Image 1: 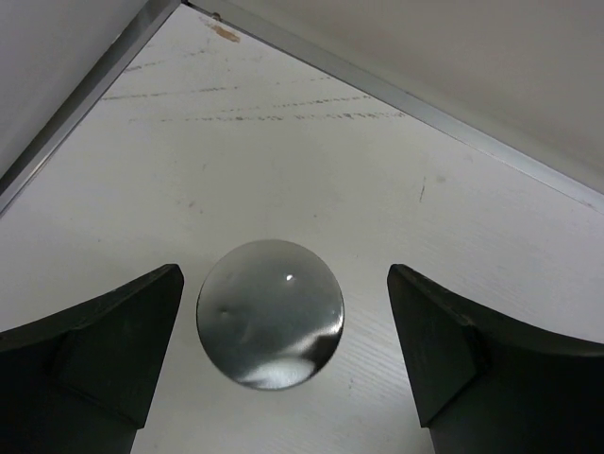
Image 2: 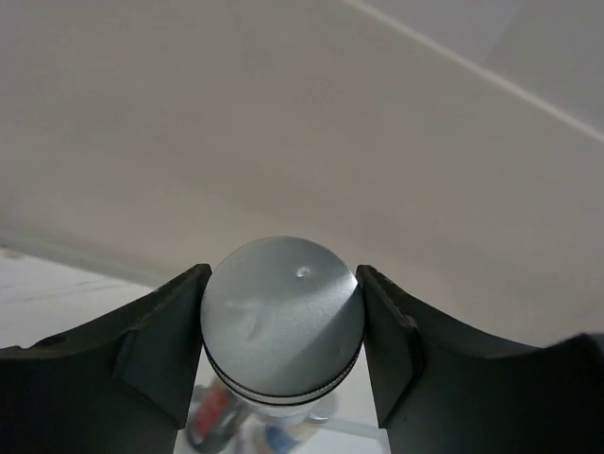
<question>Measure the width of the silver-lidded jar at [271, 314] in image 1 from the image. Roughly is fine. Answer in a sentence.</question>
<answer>The real width of the silver-lidded jar at [271, 314] in image 1 is roughly 56mm.</answer>
